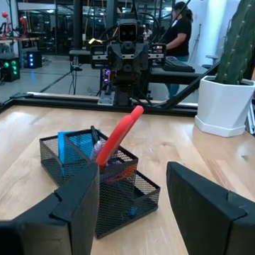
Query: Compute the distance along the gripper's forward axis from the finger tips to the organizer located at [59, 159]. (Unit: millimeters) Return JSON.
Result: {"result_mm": 230}
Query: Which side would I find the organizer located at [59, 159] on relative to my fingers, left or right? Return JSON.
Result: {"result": "left"}
